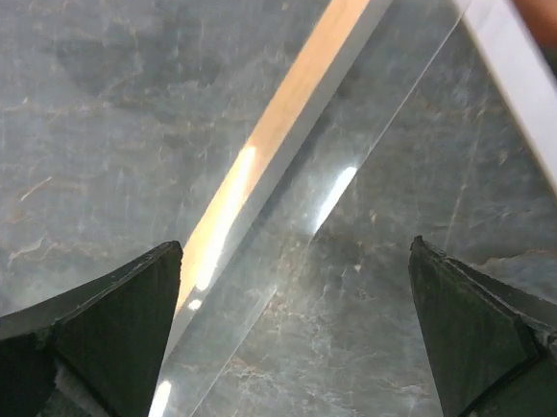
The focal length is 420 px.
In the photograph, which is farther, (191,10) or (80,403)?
(191,10)

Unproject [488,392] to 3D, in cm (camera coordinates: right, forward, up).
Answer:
(4.4, 8.6, -3.9)

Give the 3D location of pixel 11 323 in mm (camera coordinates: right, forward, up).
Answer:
(-49, 79, -21)

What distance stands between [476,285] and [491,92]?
9.8 cm

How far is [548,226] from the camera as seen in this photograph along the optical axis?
15.3cm

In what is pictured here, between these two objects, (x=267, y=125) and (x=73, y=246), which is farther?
(x=73, y=246)

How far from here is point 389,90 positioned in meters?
0.177

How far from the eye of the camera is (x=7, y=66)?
286 mm

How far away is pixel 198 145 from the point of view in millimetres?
221

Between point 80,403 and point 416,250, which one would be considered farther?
point 416,250

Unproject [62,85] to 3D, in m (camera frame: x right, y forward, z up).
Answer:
(-0.134, 0.263, 0.077)

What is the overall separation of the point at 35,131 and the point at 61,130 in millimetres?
25

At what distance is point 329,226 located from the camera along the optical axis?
0.191 meters

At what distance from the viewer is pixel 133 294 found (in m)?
0.108

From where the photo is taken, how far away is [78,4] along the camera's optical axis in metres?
0.256

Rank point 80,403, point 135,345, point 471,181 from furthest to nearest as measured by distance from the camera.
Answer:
point 471,181 → point 135,345 → point 80,403

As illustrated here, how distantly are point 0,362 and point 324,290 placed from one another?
146 mm

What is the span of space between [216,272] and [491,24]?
0.545 ft

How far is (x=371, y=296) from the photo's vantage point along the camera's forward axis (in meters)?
0.183

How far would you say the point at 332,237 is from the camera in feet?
0.624

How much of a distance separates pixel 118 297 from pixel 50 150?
0.208 m

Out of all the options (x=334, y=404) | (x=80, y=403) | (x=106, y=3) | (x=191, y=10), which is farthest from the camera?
(x=106, y=3)

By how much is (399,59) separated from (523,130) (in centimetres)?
5.9
